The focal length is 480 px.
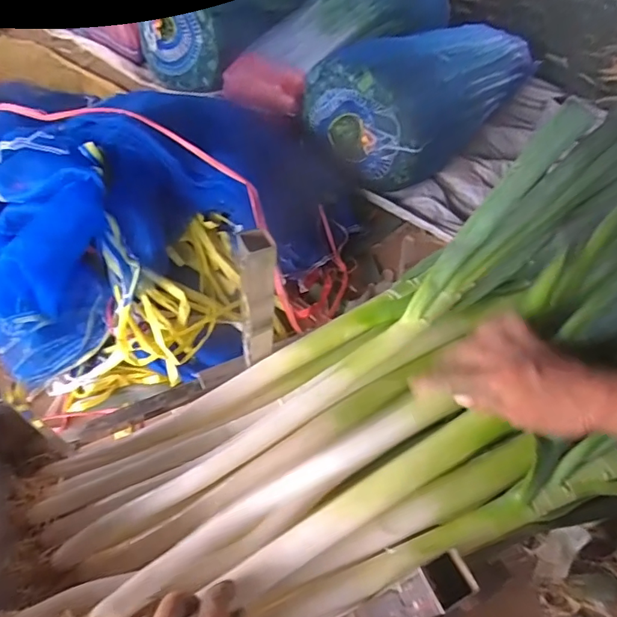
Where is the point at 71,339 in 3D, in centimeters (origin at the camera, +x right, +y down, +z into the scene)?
(-38.0, 5.0, 77.4)

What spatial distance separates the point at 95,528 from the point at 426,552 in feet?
0.89

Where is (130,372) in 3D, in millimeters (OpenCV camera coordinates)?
(-289, 104, 784)

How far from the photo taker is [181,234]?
0.85 m

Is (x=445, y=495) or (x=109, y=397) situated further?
(x=109, y=397)

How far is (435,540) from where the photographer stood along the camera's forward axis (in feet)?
1.29

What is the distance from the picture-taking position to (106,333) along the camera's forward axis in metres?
0.79

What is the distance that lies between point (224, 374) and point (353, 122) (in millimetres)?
669

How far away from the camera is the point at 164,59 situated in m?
1.24

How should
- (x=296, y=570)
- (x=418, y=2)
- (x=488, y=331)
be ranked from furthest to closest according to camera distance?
(x=418, y=2) > (x=488, y=331) > (x=296, y=570)

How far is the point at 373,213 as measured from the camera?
1049 millimetres

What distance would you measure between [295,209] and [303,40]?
507 mm

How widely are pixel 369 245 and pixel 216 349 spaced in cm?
41.1

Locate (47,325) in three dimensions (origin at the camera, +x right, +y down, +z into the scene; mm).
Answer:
(-408, 27, 753)

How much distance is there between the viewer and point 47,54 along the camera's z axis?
1.41m

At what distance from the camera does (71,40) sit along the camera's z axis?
146.5 centimetres

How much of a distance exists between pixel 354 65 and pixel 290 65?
231mm

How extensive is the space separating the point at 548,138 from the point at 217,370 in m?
0.45

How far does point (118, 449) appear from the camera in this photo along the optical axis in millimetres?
498

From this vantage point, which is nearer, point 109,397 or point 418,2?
point 109,397

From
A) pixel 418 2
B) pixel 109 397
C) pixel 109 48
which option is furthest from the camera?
pixel 109 48

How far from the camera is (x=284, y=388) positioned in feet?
1.76

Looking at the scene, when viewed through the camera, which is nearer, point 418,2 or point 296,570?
point 296,570
